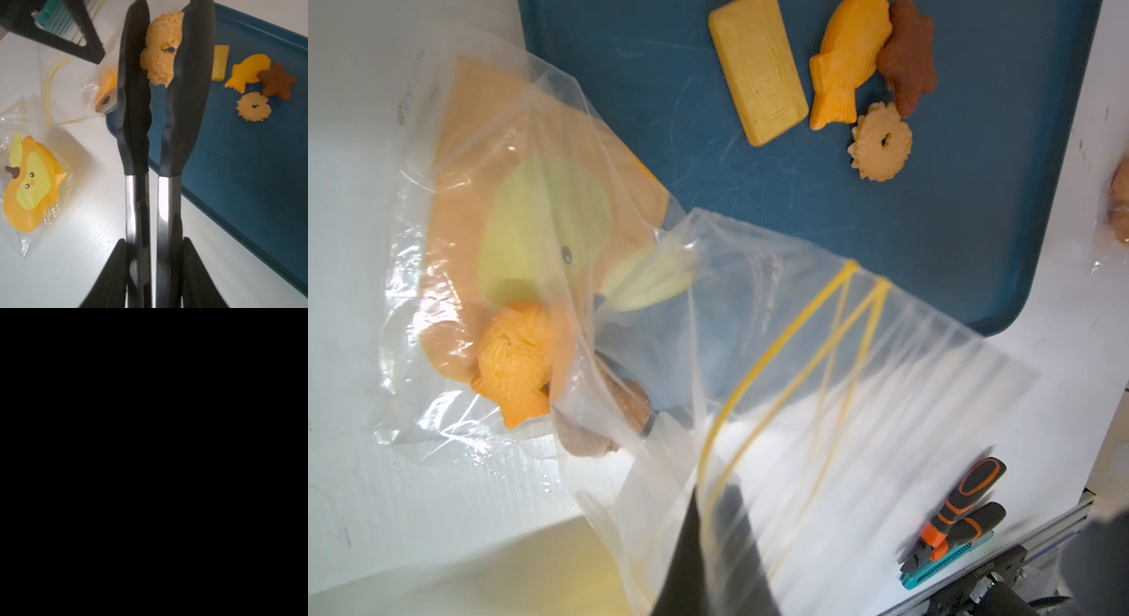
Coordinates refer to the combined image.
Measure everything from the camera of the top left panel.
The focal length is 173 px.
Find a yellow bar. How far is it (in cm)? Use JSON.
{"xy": [220, 62], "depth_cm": 26.1}
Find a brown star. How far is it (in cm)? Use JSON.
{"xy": [276, 81], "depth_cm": 22.9}
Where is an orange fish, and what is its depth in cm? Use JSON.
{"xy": [249, 70], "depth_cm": 24.5}
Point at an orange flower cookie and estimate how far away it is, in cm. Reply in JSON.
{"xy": [163, 51], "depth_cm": 8.2}
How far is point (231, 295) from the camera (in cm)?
20.6
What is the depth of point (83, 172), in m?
0.28
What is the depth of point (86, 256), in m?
0.25
